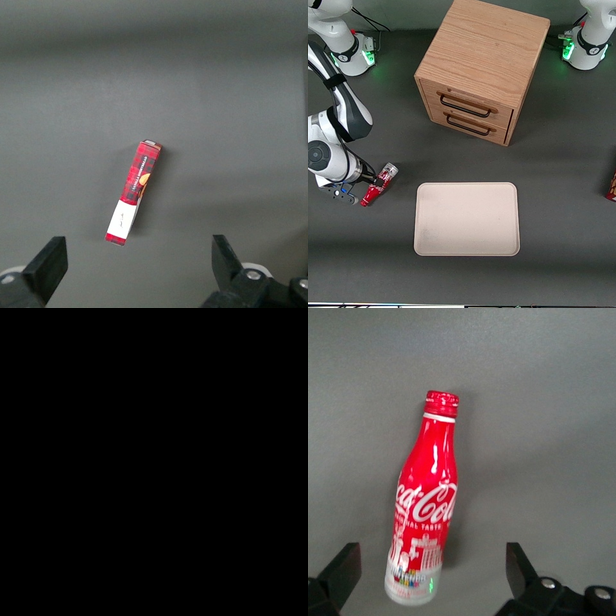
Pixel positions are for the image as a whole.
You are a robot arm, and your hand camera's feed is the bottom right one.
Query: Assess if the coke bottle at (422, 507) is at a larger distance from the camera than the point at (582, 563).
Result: No
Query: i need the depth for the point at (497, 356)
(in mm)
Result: 224 millimeters
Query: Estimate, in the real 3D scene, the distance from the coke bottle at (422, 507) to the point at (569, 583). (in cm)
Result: 21.1 centimeters
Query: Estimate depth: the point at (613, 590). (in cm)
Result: 9.3 centimeters
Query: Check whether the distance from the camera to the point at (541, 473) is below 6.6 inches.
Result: No
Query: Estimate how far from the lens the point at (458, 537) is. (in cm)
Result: 25.8 centimeters
